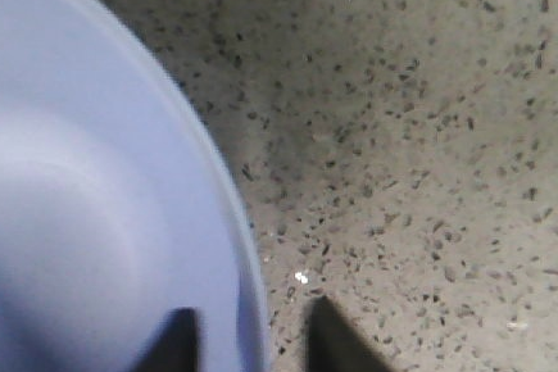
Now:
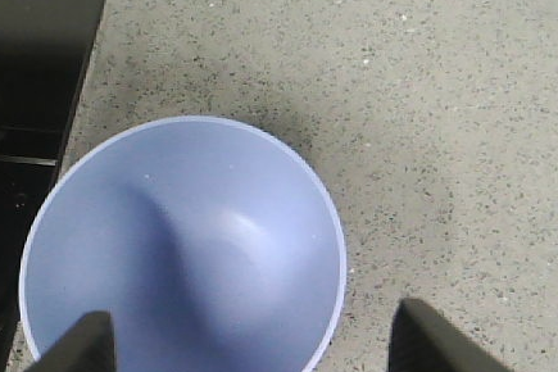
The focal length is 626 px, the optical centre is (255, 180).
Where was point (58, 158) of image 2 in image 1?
out of view
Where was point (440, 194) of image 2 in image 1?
[520, 4]
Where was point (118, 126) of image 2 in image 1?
out of view
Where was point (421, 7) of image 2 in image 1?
out of view
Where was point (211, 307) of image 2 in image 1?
[38, 303]
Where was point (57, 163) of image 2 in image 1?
out of view
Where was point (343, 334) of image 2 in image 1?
hidden
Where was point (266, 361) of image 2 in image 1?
out of view
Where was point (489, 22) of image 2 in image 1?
out of view
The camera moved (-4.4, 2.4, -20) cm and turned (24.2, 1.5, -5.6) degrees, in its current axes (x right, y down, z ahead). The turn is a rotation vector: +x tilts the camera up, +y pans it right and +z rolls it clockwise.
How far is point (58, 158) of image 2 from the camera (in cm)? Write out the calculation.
In image 1: out of view, so can't triangulate
Depth ≈ 39.0 cm
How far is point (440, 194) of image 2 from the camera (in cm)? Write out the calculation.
In image 1: (520, 4)
Lens distortion: small
Corrected for the turn = (520, 4) rotated by (-24.2, -1.5, 5.6) degrees = (499, 299)
Shift in y = 299 − 194 = 105 px
Pixels from centre = 299 − 180 = 119 px
Depth = (focal length × move down − pixels from centre × move ahead) / shift = (626 × 2.4 − 119 × (-20)) / 105 = (1502.4 − (-2380)) / 105 = 3882.4 / 105 = 37.0 cm
